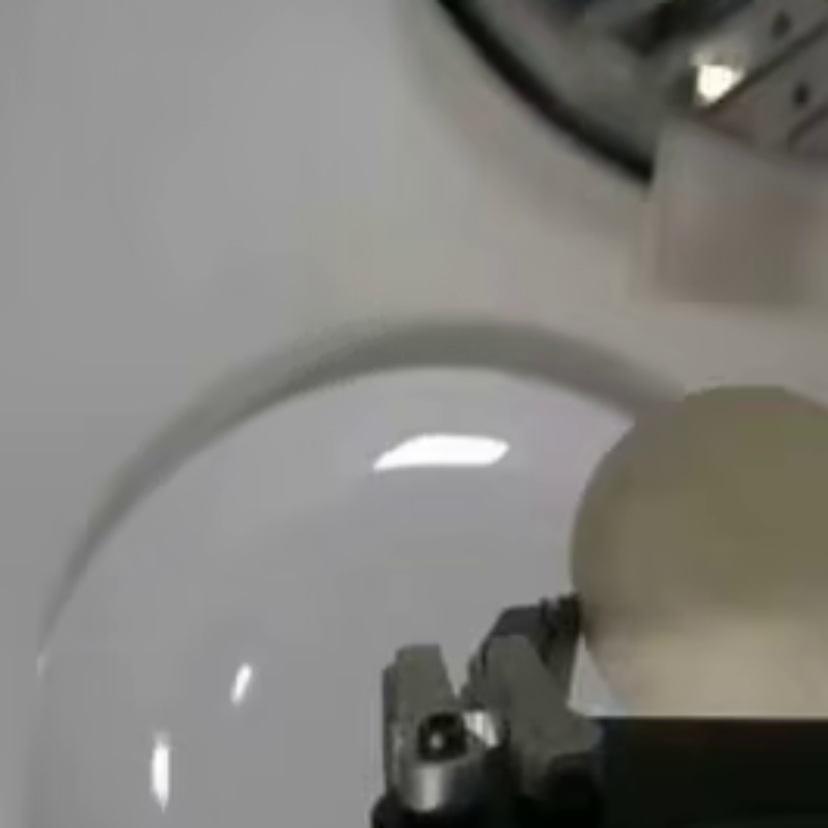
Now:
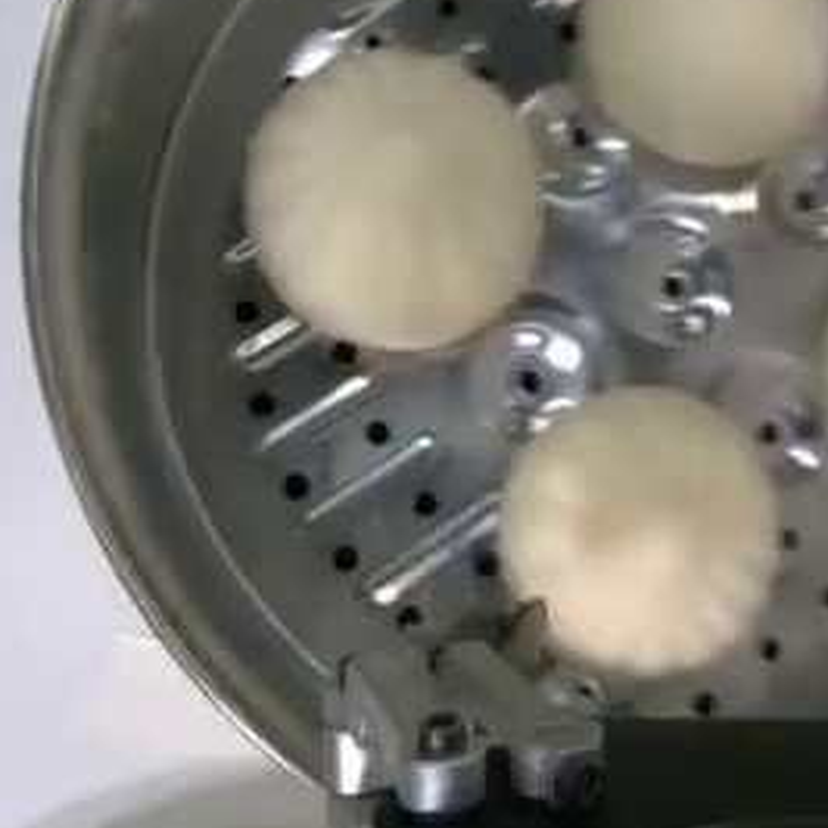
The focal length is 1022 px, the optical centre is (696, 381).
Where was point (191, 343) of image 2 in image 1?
out of view
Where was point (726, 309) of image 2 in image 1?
out of view
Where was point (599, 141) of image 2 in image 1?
out of view
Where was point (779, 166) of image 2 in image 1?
out of view
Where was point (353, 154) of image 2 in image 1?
out of view
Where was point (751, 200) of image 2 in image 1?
out of view
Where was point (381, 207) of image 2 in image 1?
out of view
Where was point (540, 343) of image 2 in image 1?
out of view
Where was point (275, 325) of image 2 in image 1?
out of view
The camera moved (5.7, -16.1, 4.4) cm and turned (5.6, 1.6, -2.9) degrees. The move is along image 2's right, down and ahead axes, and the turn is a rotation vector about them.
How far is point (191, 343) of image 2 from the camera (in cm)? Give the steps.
Match in image 1: out of view, so can't triangulate
Estimated depth ≈ 25.8 cm
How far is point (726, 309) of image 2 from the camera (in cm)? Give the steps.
Match in image 1: out of view, so can't triangulate
Estimated depth ≈ 30.9 cm
